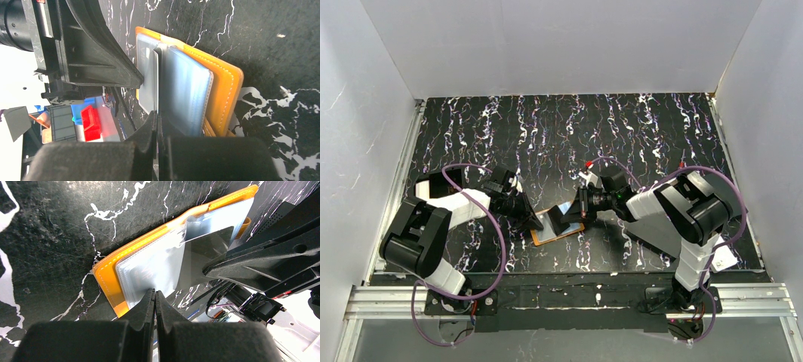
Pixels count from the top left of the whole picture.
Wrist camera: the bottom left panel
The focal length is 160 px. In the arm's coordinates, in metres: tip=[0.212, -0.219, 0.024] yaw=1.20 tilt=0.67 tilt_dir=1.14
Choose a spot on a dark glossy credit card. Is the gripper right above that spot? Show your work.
Dark glossy credit card: at (201, 258)
Where the gripper would land: (145, 282)
Gap right in the picture ≈ 0.050 m
Gap up in the picture ≈ 0.017 m
Picture right, in the arm's axes = (cos(yaw), sin(yaw)) = (cos(1.20), sin(1.20)) = (0.362, 0.932)
Picture up, in the arm's axes = (-sin(yaw), cos(yaw)) = (-0.932, 0.362)
Move = gap right * picture right + gap up * picture up = 0.050 * (0.362, 0.932) + 0.017 * (-0.932, 0.362) = (0.002, 0.053) m
Target = tip + move = (0.212, -0.219) + (0.002, 0.053) = (0.214, -0.166) m
Distance to move = sqrt(0.002^2 + 0.053^2) = 0.053 m
Lined up (within 0.02 m)? 0.053 >= 0.02, so no
